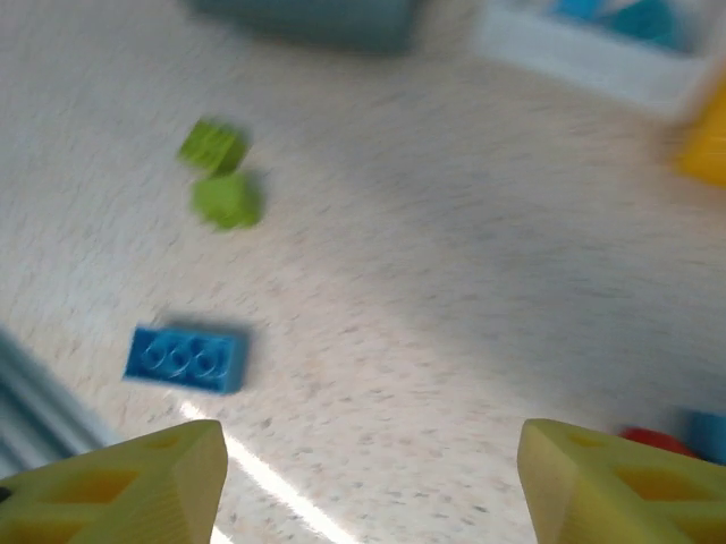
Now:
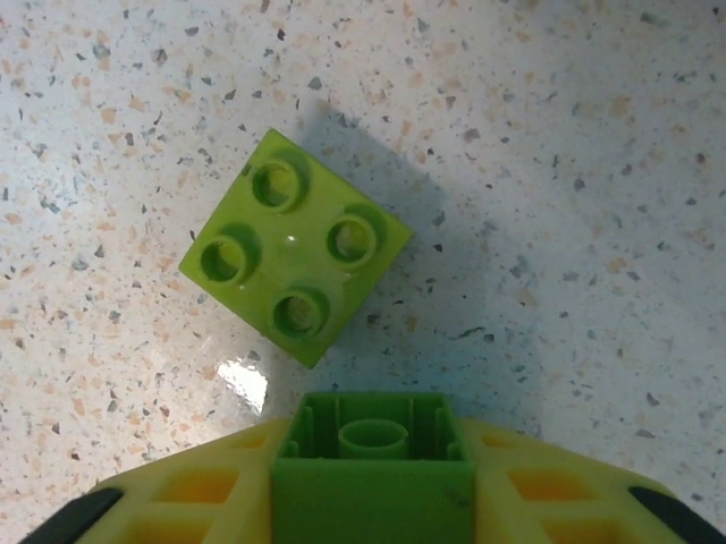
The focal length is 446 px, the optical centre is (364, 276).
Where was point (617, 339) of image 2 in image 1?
[314, 161]
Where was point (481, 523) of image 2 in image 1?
on the gripper
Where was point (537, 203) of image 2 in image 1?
[285, 129]
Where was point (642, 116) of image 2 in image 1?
[311, 100]
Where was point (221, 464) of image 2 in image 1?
on the gripper
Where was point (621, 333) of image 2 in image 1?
[315, 159]
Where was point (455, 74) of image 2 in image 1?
[258, 101]
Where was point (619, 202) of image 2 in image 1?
[308, 123]
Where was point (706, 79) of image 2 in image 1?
[326, 88]
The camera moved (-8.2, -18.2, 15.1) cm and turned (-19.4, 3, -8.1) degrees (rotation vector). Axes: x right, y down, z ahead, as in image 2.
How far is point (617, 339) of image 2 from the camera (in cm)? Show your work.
Match in image 1: (314, 161)
Lens distortion: small
With the camera's turn undone = (314, 161) rotated by (19.4, -3, 8.1) degrees = (311, -34)
Parallax in y = -34 - 339 = -373 px
Pixels from centre = -34 - 276 = -310 px
Depth = (focal length · move down - pixels from centre · move ahead) / parallax = (446 · (-18.2) - (-310) · 15.1) / (-373) = (-8117.2 - (-4681)) / (-373) = -3436.2 / (-373) = 9.2 cm
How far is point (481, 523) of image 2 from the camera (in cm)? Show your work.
Match in image 1: it moves with the camera, so can't triangulate
Estimated depth ≈ 6.8 cm
